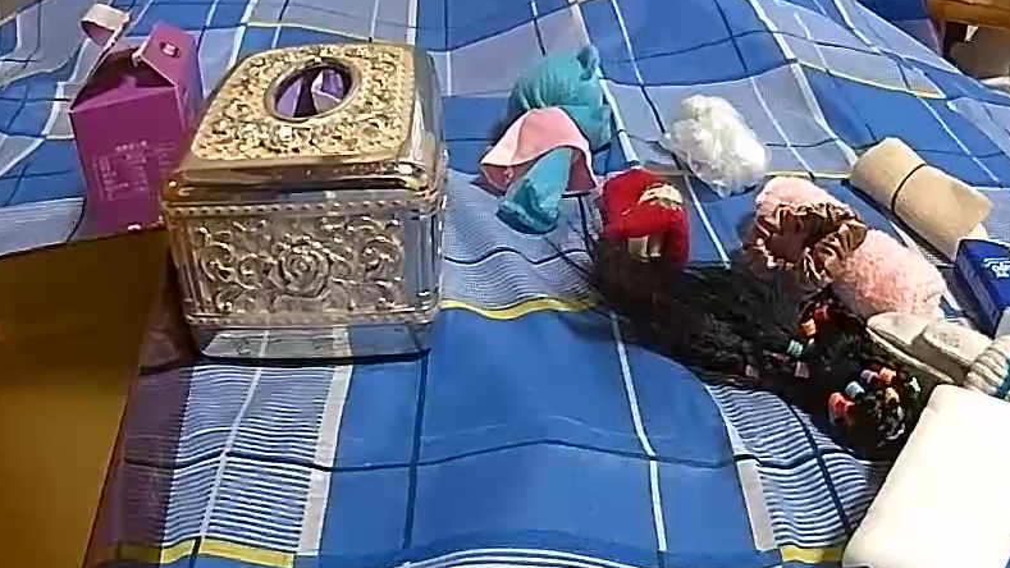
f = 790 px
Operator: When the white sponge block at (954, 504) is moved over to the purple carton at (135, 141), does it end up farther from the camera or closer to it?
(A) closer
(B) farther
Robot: (B) farther
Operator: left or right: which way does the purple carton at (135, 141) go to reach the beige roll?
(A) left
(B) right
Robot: (B) right
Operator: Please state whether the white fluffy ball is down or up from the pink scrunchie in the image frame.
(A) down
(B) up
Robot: (B) up
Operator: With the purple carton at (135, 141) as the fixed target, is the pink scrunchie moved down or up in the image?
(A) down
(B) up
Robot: (B) up
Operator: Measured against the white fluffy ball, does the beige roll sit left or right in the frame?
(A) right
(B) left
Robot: (A) right
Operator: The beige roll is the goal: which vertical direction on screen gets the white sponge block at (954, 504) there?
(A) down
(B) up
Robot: (B) up
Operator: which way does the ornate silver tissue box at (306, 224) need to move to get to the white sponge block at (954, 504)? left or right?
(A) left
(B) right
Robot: (B) right
